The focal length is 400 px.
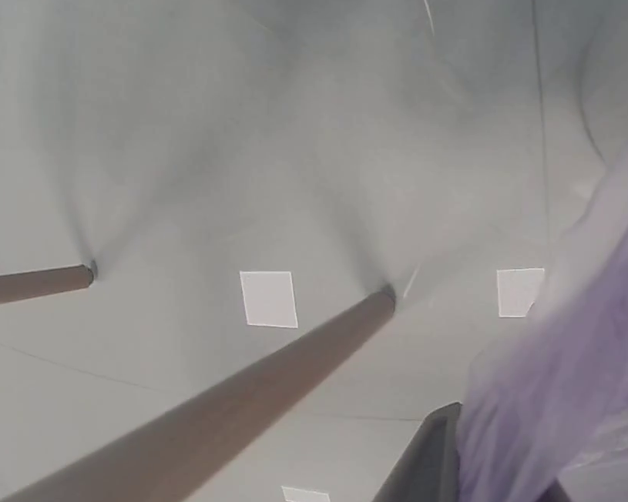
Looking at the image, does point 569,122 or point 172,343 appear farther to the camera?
point 172,343

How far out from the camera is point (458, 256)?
30.9cm

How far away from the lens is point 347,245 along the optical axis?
13.85 inches

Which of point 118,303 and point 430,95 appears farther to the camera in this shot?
point 118,303

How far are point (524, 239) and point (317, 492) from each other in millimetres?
351

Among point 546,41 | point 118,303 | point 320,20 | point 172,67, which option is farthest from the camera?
point 118,303

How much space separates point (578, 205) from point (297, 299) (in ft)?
0.859

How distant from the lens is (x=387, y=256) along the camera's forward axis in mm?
337

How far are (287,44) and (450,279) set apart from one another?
0.257 m

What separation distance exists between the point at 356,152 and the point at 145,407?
1.407 ft

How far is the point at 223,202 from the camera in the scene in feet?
1.320

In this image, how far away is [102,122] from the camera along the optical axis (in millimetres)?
468

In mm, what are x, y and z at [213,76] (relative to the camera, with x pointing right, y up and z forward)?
(-107, 167, 387)

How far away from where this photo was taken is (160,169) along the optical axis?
0.434 m

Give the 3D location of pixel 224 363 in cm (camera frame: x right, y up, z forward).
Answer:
(-9.7, -11.7, 43.5)

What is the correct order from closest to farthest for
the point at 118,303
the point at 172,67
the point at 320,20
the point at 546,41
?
1. the point at 546,41
2. the point at 320,20
3. the point at 172,67
4. the point at 118,303

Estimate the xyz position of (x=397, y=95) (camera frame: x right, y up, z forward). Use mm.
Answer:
(64, 129, 310)

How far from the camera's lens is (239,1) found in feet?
1.191

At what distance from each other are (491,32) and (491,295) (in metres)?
0.218

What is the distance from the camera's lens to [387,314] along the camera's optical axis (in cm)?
32.9

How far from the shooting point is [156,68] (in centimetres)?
42.0

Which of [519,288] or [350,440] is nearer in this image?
[519,288]

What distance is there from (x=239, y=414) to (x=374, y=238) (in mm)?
215
